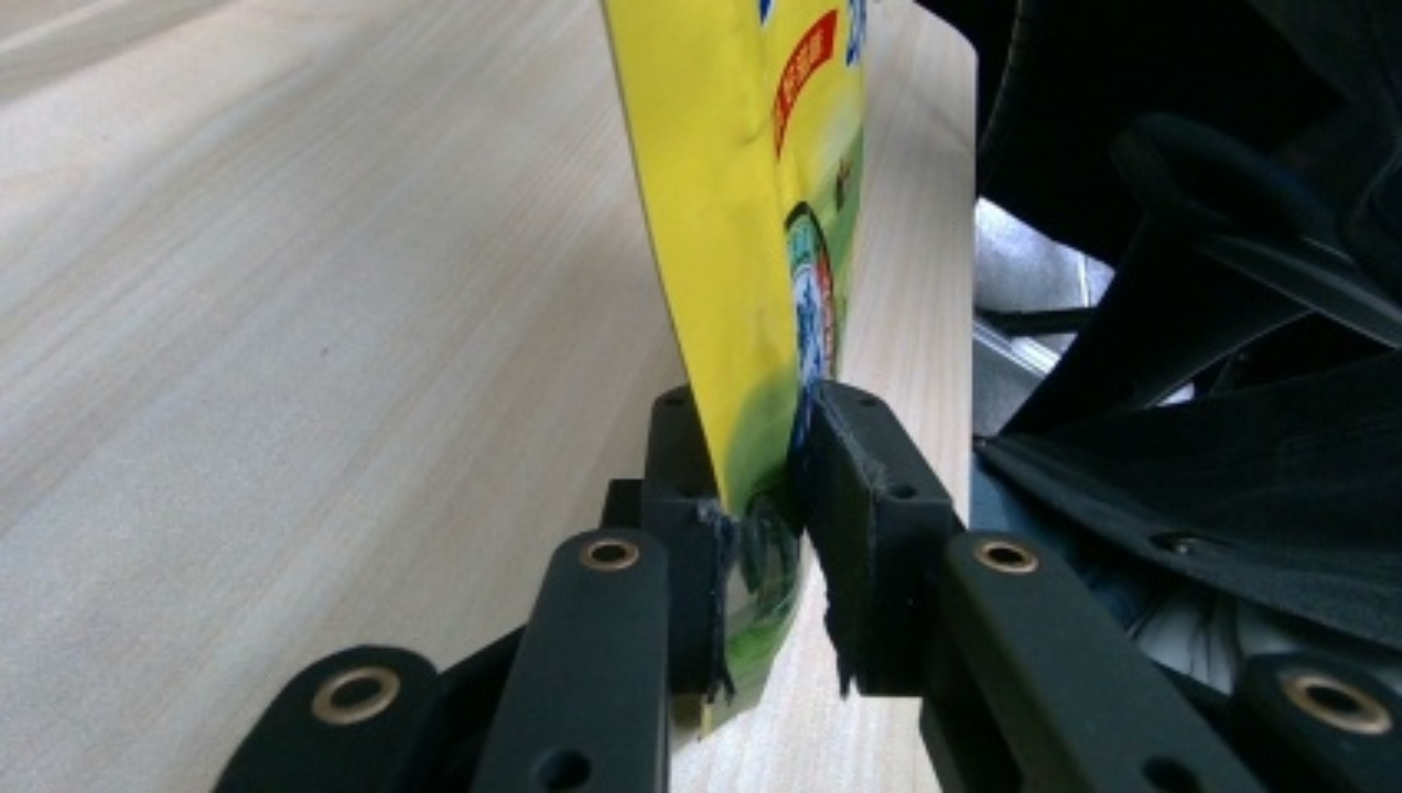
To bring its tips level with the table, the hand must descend 6 centimetres.
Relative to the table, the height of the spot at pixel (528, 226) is 0 centimetres.
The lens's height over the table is 14 centimetres.
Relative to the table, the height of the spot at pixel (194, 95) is 0 centimetres.
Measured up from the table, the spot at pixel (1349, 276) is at 5 centimetres.
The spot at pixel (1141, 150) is 3 centimetres above the table.
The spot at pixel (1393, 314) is 4 centimetres above the table.
